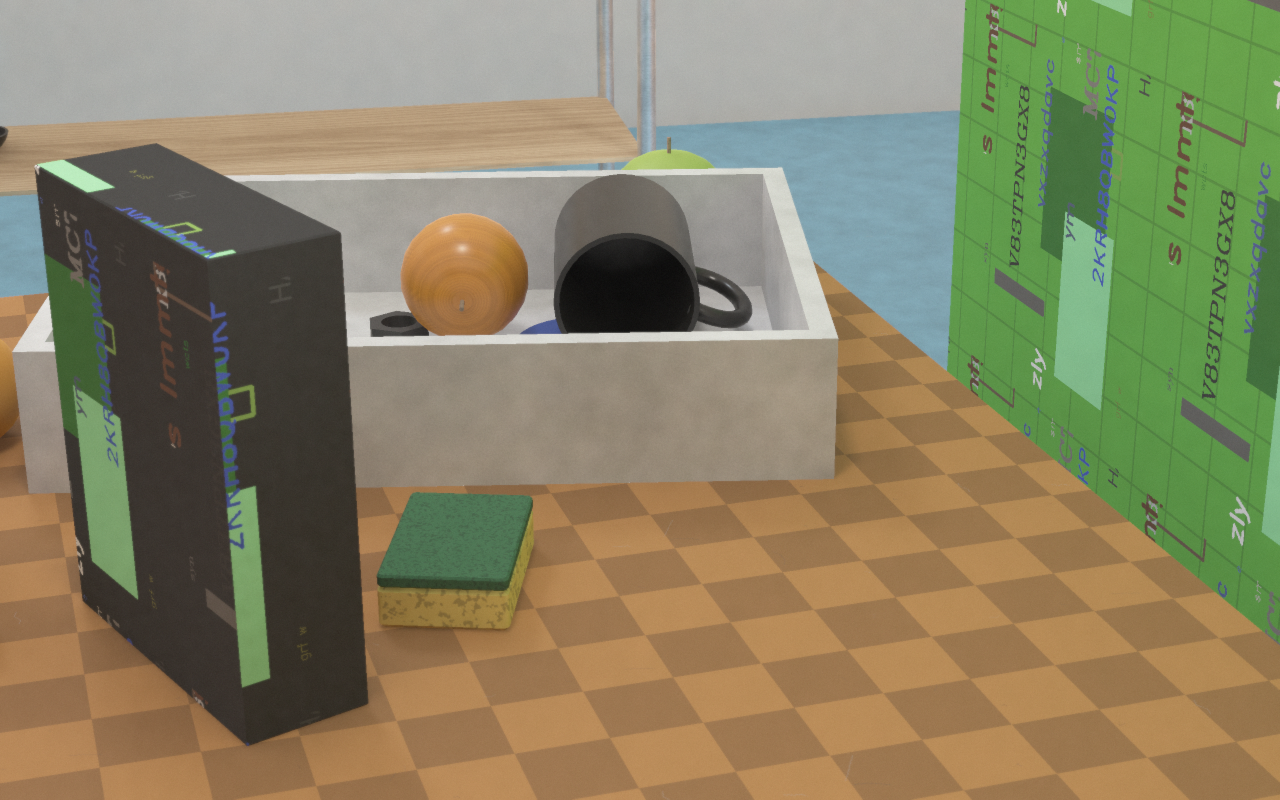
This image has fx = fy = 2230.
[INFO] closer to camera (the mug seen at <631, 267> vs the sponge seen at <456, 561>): sponge
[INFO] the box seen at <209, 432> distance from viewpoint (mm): 837
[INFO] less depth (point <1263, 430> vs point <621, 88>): point <1263, 430>
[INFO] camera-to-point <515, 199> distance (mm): 1355
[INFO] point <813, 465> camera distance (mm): 1113
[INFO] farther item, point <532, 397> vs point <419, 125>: point <419, 125>
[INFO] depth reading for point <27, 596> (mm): 1002
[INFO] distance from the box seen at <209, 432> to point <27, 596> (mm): 214
